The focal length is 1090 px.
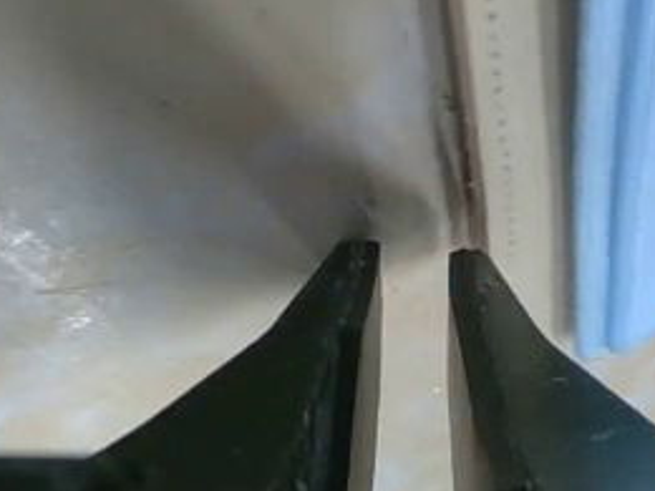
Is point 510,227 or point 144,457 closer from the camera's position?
point 144,457

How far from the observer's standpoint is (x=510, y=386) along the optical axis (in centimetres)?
9.6

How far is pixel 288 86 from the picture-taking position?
0.392 feet

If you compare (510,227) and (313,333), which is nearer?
(313,333)

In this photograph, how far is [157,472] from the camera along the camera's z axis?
77mm

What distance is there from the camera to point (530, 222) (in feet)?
0.50

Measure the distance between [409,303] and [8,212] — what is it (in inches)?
2.58

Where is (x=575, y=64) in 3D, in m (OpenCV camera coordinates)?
(0.030, -0.022, 0.127)

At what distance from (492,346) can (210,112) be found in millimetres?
39

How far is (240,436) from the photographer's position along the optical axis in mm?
86

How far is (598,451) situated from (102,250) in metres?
0.07

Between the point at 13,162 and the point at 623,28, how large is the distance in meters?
0.07

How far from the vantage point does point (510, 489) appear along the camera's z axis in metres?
0.07

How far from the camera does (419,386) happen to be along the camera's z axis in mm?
188

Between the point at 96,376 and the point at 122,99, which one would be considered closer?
the point at 122,99

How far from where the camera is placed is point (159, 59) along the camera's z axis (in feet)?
0.36

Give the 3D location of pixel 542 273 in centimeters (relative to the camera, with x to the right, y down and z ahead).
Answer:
(3.2, 0.4, 16.2)

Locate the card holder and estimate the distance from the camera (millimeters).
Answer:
(510, 89), 128 millimeters
